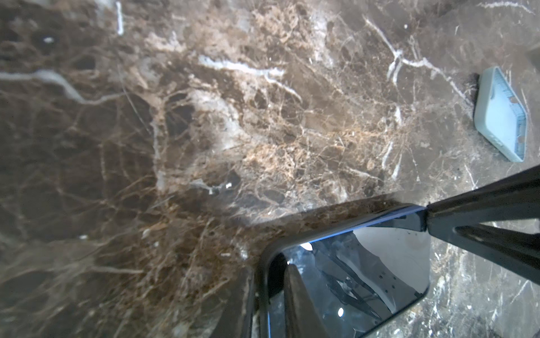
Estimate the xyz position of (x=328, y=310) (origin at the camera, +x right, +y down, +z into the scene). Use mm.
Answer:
(36, 78, 111)

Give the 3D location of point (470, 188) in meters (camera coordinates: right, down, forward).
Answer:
(0.237, 0.022, 0.221)

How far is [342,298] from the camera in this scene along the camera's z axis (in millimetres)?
116

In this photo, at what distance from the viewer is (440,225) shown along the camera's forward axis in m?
0.141

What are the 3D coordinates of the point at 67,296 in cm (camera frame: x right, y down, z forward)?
(-7.5, 4.5, 7.0)

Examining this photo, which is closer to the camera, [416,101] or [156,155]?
[156,155]

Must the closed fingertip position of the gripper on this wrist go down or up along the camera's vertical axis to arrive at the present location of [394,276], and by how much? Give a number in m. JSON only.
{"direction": "down", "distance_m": 0.023}

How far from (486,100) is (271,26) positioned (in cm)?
27.6

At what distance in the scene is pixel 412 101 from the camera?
0.171 meters

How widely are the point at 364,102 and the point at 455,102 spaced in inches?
5.86

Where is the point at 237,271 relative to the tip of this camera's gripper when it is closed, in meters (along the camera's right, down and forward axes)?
(-0.015, -0.001, 0.004)

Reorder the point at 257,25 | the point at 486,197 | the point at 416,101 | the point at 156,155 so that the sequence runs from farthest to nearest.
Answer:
1. the point at 416,101
2. the point at 486,197
3. the point at 257,25
4. the point at 156,155

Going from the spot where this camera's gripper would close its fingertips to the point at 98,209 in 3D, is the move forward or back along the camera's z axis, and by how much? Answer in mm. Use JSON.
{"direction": "back", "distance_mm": 20}

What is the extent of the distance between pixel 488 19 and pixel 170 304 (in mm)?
443

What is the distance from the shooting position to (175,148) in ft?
0.284

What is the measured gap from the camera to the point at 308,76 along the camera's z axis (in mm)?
120

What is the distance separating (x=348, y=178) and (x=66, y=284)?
0.492 ft

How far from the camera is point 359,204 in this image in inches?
5.46

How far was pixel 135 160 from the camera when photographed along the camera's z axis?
8.0 cm

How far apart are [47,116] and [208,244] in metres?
0.077

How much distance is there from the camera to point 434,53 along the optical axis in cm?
18.9

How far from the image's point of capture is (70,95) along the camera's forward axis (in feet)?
0.234

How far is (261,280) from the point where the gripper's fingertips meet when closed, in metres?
0.004

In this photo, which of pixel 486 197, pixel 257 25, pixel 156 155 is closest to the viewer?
pixel 156 155

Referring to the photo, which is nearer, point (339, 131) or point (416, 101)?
point (339, 131)

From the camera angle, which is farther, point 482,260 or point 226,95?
point 482,260

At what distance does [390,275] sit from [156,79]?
0.184 metres
